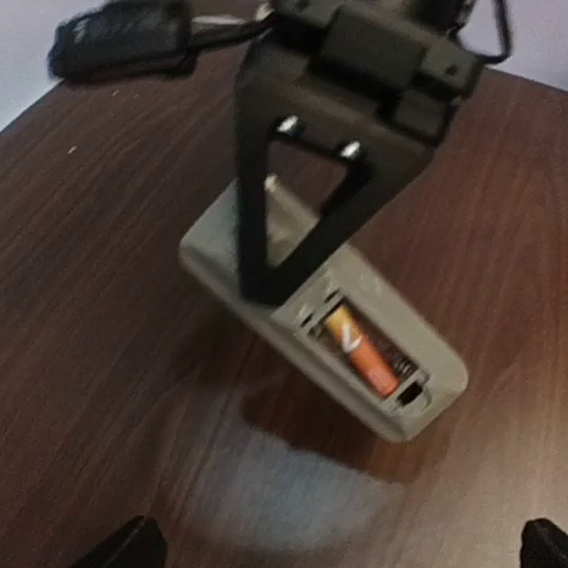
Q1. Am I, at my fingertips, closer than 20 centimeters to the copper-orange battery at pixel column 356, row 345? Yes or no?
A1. yes

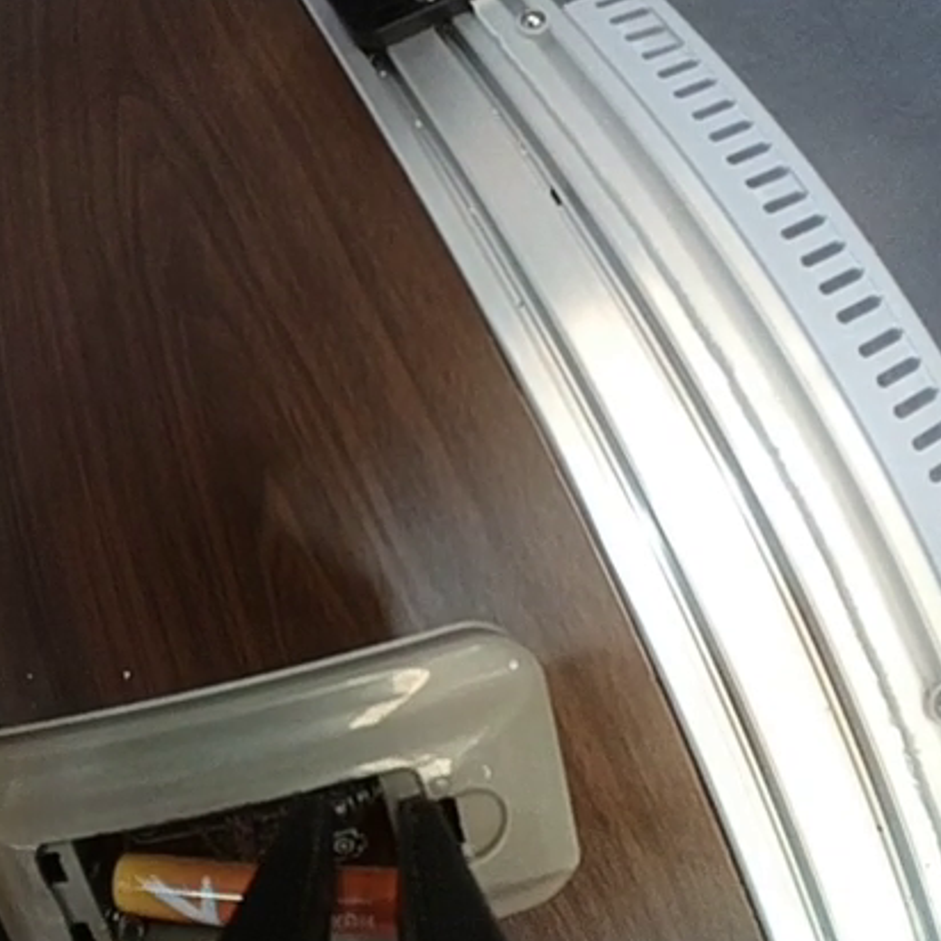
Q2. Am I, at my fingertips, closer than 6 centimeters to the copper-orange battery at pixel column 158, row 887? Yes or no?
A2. yes

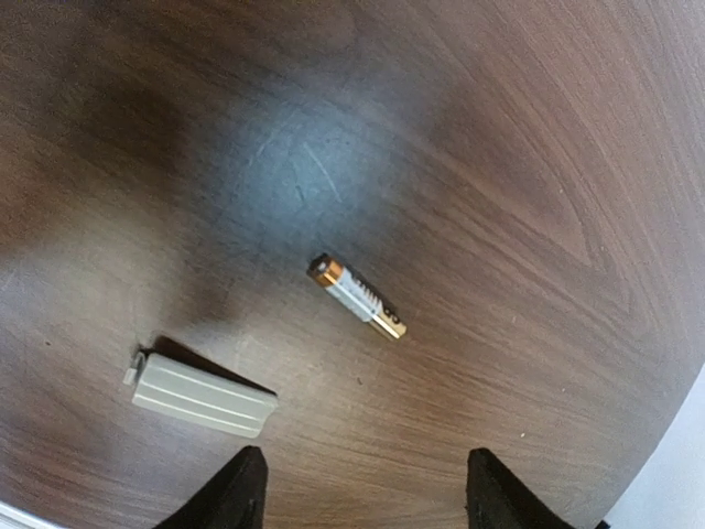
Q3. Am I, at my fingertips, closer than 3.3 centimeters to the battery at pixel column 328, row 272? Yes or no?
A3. no

